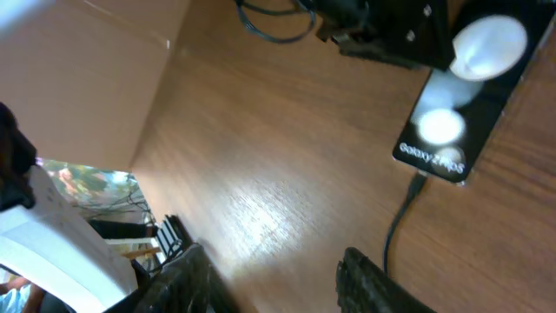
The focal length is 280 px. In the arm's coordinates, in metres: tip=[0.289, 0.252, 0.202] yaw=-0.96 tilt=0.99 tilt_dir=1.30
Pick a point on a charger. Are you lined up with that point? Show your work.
Charger: at (418, 183)
Going straight down, the gripper lands at: (446, 244)
Offset right in the picture ≈ -0.018 m
Offset up in the picture ≈ 0.055 m
Picture right, in the arm's axes = (cos(yaw), sin(yaw)) = (cos(-0.96), sin(-0.96)) = (0.574, -0.819)
Picture up, in the arm's axes = (-sin(yaw), cos(yaw)) = (0.819, 0.574)
Move = offset right × picture right + offset up × picture up = -0.018 × (0.574, -0.819) + 0.055 × (0.819, 0.574) = (0.035, 0.046) m
New position = tip + move = (0.289, 0.252) + (0.035, 0.046) = (0.324, 0.298) m
Distance to move = √(0.035² + 0.046²) = 0.058 m
Lined up (within 0.02 m)? 0.058 ≥ 0.02, so no
